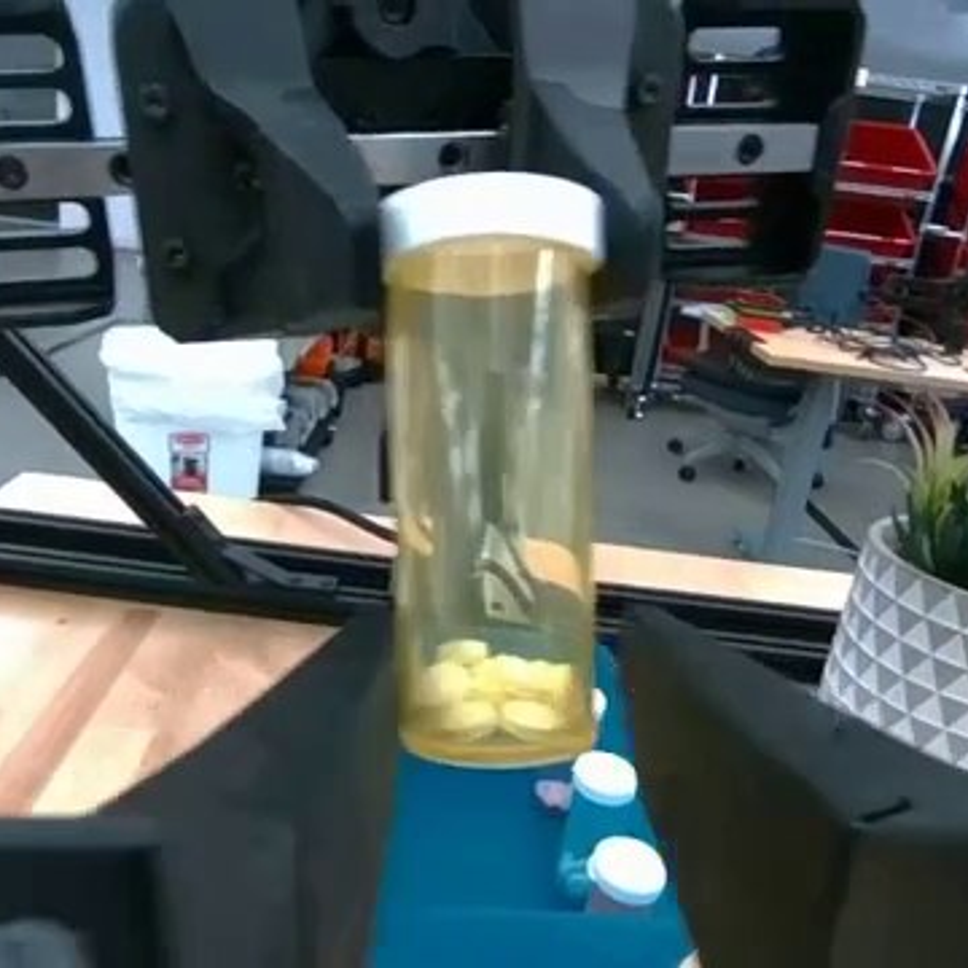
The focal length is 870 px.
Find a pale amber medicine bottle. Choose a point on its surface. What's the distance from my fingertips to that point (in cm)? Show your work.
Where the fingertips would meet: at (509, 637), depth ≈ 10.9 cm
Pale amber medicine bottle: at (493, 237), depth ≈ 9.6 cm
Forward = object depth - fingertip depth = 9.6 - 10.9 = -1.3 cm
Right of the fingertips ≈ -0.3 cm
Down from the fingertips ≈ -4.6 cm
Distance = sqrt(forward^2 + right^2 + down^2) = sqrt((-1.3)^2 + (-0.3)^2 + (-4.6)^2) = 4.8 cm
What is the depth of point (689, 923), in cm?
8.5
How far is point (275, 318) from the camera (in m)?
0.136
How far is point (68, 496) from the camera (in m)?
0.667
